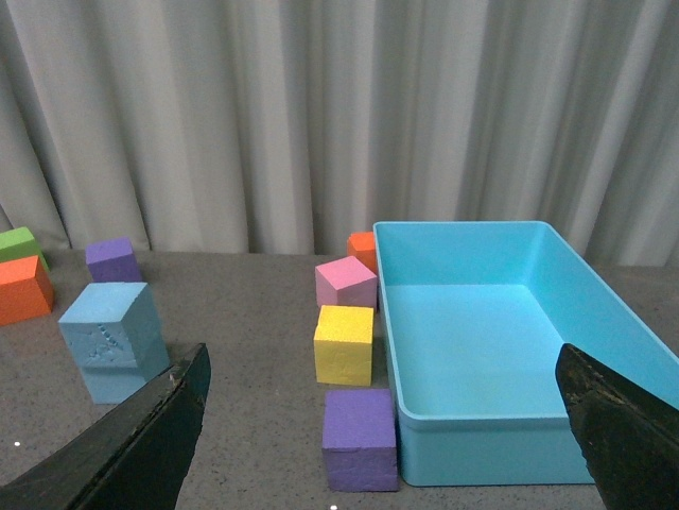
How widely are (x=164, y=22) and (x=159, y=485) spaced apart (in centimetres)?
59.7

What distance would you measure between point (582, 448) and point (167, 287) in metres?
0.62

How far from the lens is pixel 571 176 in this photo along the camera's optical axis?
67.4 cm

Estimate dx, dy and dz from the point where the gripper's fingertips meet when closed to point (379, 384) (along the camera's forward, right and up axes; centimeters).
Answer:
(36.0, 3.5, -11.2)

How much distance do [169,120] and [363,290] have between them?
0.37 m

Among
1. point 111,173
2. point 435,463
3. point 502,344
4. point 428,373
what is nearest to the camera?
point 435,463

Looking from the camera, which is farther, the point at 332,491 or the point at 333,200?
the point at 333,200

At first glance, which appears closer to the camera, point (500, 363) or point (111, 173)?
point (500, 363)

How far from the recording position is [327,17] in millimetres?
583

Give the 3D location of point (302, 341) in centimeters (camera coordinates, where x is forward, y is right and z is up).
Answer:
(52.2, -4.6, -10.0)

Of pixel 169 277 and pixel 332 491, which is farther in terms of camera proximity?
pixel 169 277

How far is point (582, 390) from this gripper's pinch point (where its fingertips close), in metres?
0.05

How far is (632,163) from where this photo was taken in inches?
25.54

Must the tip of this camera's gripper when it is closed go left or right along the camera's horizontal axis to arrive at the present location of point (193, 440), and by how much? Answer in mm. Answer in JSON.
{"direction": "left", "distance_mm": 40}

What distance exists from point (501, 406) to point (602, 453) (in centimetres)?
38.4

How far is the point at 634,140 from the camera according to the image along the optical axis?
63.2 cm

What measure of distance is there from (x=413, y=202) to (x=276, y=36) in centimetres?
33.5

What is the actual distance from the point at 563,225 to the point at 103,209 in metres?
0.76

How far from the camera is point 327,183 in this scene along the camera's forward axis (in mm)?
705

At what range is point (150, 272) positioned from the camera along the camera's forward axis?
66.5 centimetres

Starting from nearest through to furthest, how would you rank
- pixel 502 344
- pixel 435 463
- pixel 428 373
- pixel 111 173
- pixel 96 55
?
pixel 435 463 < pixel 428 373 < pixel 502 344 < pixel 96 55 < pixel 111 173

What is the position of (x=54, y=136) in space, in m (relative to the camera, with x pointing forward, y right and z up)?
(0.604, -0.413, 0.179)

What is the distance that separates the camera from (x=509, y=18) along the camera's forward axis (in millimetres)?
575

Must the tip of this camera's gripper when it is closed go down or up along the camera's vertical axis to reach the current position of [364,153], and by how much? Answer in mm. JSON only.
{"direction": "up", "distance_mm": 185}

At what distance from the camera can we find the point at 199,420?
3.67 inches

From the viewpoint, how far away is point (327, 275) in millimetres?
533

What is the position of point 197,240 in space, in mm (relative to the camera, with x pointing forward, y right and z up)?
(720, -243, 33)
